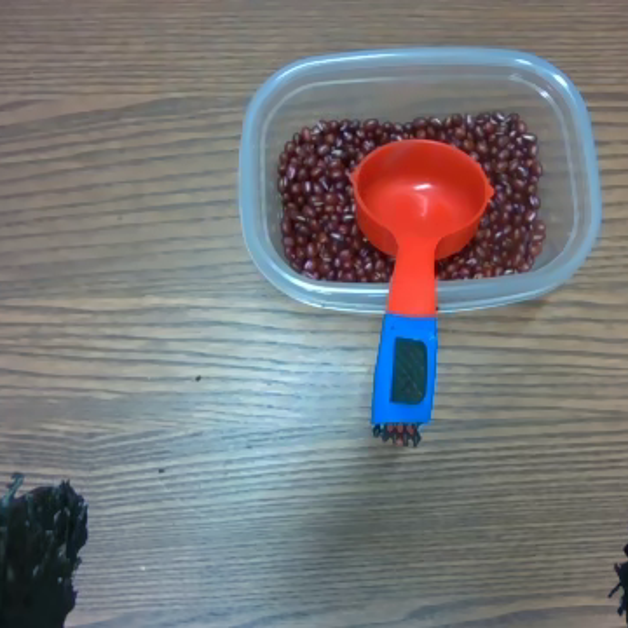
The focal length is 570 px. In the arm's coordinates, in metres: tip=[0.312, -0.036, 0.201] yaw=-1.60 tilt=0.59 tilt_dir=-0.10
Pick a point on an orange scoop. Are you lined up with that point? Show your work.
Orange scoop: pixel (421, 182)
Where the gripper would land: (345, 440)
Offset right in the picture ≈ 0.037 m
Offset up in the picture ≈ 0.133 m
Picture right, in the arm's axes = (cos(yaw), sin(yaw)) = (cos(-1.60), sin(-1.60)) = (-0.029, -1.000)
Picture up, in the arm's axes = (-sin(yaw), cos(yaw)) = (1.000, -0.029)
Move = offset right * picture right + offset up * picture up = 0.037 * (-0.029, -1.000) + 0.133 * (1.000, -0.029) = (0.132, -0.041) m
Target = tip + move = (0.312, -0.036) + (0.132, -0.041) = (0.444, -0.077) m
Length of the move = sqrt(0.132^2 + (-0.041)^2) = 0.138 m
Lined up (within 0.02 m)? 0.138 >= 0.02, so no
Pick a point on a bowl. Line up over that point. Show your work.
Bowl: pixel (400, 84)
Where the gripper would land: (345, 440)
Offset right in the picture ≈ 0.023 m
Offset up in the picture ≈ 0.170 m
Picture right, in the arm's axes = (cos(yaw), sin(yaw)) = (cos(-1.60), sin(-1.60)) = (-0.029, -1.000)
Picture up, in the arm's axes = (-sin(yaw), cos(yaw)) = (1.000, -0.029)
Move = offset right * picture right + offset up * picture up = 0.023 * (-0.029, -1.000) + 0.170 * (1.000, -0.029) = (0.169, -0.028) m
Target = tip + move = (0.312, -0.036) + (0.169, -0.028) = (0.481, -0.064) m
Length of the move = sqrt(0.169^2 + (-0.028)^2) = 0.171 m
Already lined up (within 0.02 m)? 0.171 >= 0.02, so no
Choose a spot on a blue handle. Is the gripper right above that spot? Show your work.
Blue handle: pixel (405, 358)
Where the gripper would land: (345, 440)
Offset right in the picture ≈ 0.022 m
Offset up in the picture ≈ 0.037 m
Picture right, in the arm's axes = (cos(yaw), sin(yaw)) = (cos(-1.60), sin(-1.60)) = (-0.029, -1.000)
Picture up, in the arm's axes = (-sin(yaw), cos(yaw)) = (1.000, -0.029)
Move = offset right * picture right + offset up * picture up = 0.022 * (-0.029, -1.000) + 0.037 * (1.000, -0.029) = (0.036, -0.023) m
Target = tip + move = (0.312, -0.036) + (0.036, -0.023) = (0.348, -0.059) m
Length of the move = sqrt(0.036^2 + (-0.023)^2) = 0.043 m
Lined up (within 0.02 m)? 0.043 >= 0.02, so no
